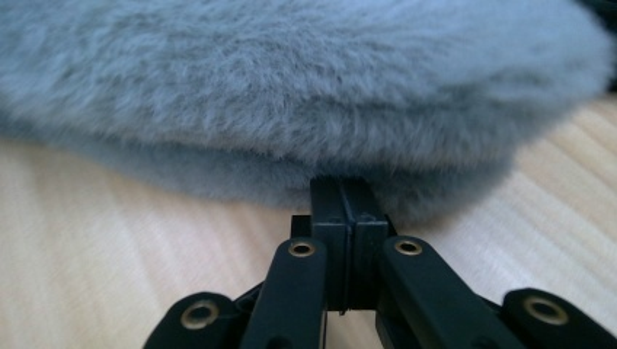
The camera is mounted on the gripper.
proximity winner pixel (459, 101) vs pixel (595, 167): pixel (459, 101)
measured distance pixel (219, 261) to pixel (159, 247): 23 millimeters
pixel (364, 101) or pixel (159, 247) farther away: pixel (159, 247)
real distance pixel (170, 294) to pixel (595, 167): 159 millimeters
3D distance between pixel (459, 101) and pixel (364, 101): 21 millimeters
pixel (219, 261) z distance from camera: 110 millimeters
